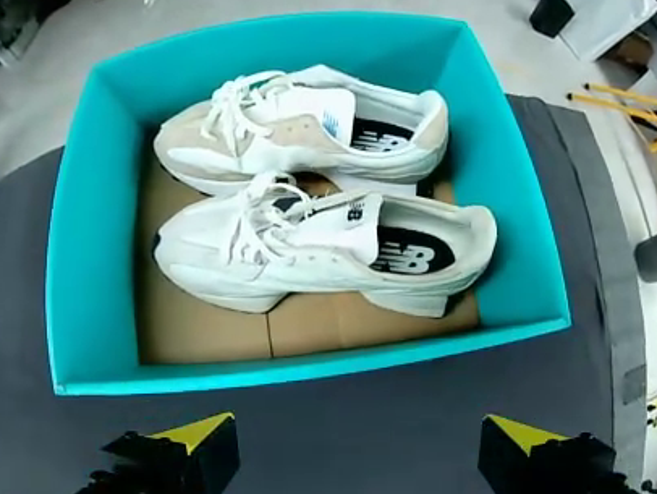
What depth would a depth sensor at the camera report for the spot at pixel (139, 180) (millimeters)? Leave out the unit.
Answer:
353
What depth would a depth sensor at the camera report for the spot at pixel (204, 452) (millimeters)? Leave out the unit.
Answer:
77
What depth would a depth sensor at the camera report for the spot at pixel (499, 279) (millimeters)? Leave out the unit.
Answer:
276
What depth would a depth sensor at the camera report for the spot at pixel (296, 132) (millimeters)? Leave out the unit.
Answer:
252
